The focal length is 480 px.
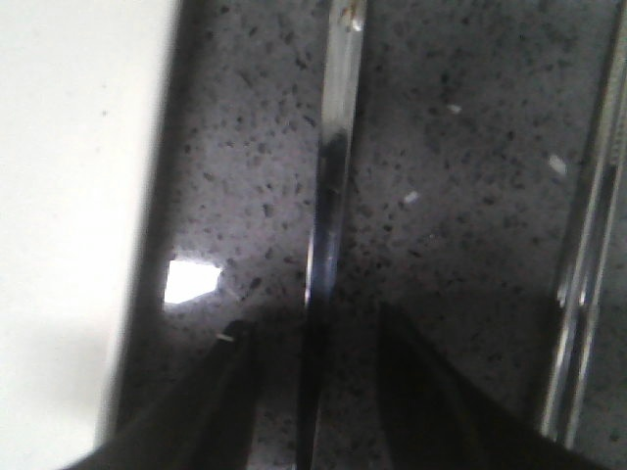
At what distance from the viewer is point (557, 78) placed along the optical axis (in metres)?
0.119

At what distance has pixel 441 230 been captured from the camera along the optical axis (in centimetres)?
12.3

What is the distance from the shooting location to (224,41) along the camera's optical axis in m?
0.118

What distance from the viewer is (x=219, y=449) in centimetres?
6.7

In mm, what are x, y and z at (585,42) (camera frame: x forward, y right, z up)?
(119, 67, 44)

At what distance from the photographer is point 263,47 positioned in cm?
11.8

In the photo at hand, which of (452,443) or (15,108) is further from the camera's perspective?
(15,108)

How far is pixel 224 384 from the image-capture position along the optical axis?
85 mm

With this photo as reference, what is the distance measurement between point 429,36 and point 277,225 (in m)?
0.060

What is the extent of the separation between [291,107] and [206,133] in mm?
22

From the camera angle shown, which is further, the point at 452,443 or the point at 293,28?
the point at 293,28

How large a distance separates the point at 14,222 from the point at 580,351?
14.7cm

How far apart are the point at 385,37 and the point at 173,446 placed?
0.099 meters

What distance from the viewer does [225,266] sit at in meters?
0.123

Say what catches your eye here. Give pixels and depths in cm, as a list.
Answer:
- slim shiny utensil handle (333,157): 12.0 cm

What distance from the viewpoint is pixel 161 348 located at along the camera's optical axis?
12.5cm

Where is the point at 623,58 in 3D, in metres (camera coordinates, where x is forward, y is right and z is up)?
(0.119, 0.076, 0.040)
